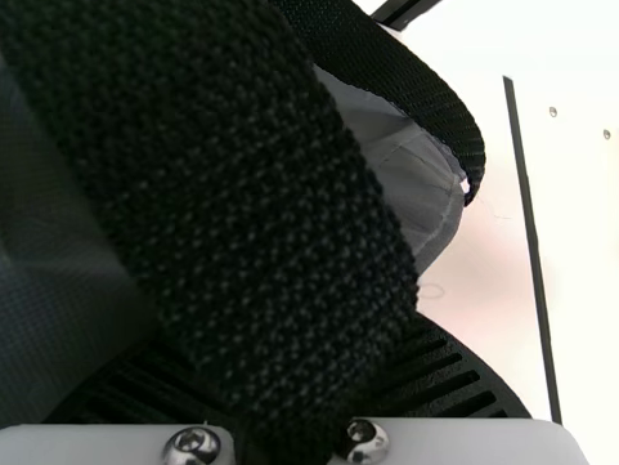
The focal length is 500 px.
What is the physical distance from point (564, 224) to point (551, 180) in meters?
0.05

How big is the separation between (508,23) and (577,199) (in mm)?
236

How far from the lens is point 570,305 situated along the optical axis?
1.721 ft

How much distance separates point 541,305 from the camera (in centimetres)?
49.7

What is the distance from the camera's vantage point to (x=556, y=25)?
461 millimetres

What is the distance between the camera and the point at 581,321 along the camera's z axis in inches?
20.82

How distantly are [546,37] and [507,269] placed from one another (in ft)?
0.75

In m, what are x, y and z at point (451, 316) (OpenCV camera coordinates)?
(0.121, 0.072, 0.421)

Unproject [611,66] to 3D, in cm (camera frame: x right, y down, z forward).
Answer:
(33.2, -18.2, 53.2)

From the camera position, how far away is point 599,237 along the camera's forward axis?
588 mm

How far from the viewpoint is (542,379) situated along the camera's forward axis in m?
0.47

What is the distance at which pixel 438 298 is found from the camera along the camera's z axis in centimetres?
41.7

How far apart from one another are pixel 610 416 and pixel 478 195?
0.29 meters

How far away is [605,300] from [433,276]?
28.9cm

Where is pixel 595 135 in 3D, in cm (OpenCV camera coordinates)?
(37.6, -12.7, 63.8)

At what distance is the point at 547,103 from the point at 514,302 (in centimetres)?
26.2

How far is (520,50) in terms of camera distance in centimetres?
50.1

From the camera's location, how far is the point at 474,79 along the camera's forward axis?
511 millimetres
